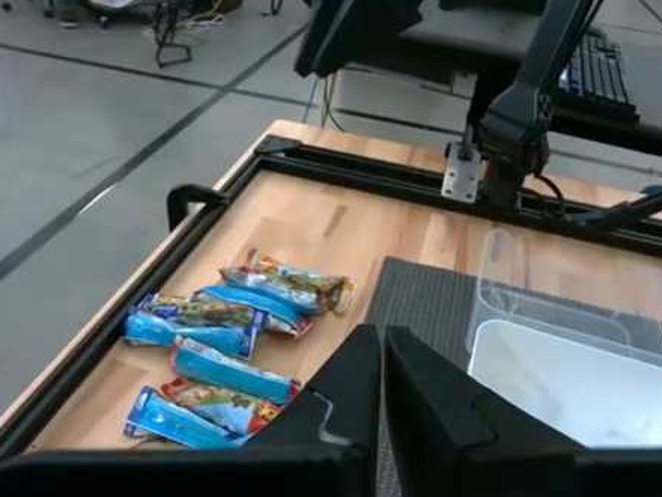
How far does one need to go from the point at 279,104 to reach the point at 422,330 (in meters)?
2.580

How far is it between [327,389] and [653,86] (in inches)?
45.93

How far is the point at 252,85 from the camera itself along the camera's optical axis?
10.113 ft

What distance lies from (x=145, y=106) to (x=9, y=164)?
2.603 ft

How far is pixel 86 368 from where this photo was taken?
0.451 metres

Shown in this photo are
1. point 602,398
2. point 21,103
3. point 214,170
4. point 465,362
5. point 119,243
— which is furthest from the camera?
point 21,103

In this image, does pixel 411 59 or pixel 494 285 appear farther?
pixel 411 59

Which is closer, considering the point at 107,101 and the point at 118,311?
the point at 118,311

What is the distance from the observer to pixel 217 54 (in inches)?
136.09

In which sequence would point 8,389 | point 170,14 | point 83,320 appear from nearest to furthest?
point 8,389 < point 83,320 < point 170,14

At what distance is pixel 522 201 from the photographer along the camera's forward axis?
0.719 m

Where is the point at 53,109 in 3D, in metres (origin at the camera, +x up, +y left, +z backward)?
(0.751, 1.499, -2.648)

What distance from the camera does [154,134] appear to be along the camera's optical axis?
8.251 feet

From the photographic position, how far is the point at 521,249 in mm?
654

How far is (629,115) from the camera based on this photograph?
2.782 ft

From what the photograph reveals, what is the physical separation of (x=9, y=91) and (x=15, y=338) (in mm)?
1919

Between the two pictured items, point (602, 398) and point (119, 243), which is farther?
point (119, 243)

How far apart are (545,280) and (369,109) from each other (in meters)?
2.515

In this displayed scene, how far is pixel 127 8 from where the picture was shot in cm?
361.2

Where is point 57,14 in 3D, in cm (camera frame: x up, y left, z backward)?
(177.5, 207.2, -373.1)

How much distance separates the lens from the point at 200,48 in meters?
3.508

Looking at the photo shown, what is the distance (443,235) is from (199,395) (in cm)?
39.2

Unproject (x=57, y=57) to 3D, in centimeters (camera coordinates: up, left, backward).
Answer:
(123.0, 176.6, -317.6)
